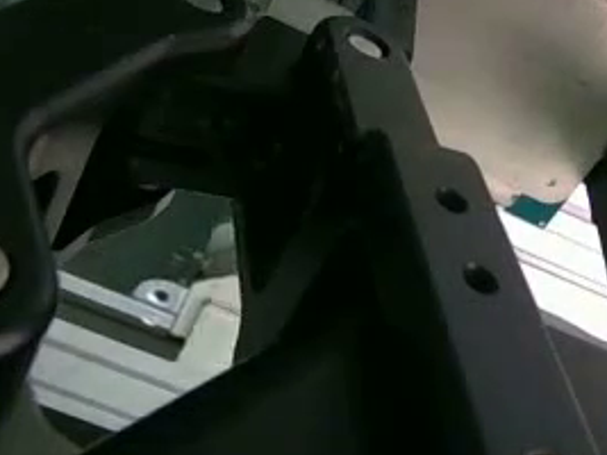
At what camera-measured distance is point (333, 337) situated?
3.14 inches

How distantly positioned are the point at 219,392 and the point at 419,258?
0.75 inches

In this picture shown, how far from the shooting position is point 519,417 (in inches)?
2.60

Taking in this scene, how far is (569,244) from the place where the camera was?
463 millimetres

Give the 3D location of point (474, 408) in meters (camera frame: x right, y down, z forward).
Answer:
(0.012, 0.013, 0.065)

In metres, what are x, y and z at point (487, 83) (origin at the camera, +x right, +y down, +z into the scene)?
(0.029, -0.023, 0.140)

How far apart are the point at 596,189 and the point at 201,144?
0.239 ft

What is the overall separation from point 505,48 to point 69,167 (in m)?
0.072

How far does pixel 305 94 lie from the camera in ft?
0.346

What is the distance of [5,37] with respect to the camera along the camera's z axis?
3.44 inches

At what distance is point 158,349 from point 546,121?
0.645ft

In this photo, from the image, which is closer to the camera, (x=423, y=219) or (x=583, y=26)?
(x=423, y=219)

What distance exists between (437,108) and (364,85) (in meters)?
0.048

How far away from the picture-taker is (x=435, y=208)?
0.083 m

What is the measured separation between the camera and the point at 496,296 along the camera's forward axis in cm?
7.6

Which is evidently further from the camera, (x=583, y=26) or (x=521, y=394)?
(x=583, y=26)

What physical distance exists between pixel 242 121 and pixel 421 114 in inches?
0.85

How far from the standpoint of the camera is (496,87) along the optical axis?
141mm

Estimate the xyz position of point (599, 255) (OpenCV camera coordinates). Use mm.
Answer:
(156, 16, 465)

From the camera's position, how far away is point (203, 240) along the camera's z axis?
1.063 feet
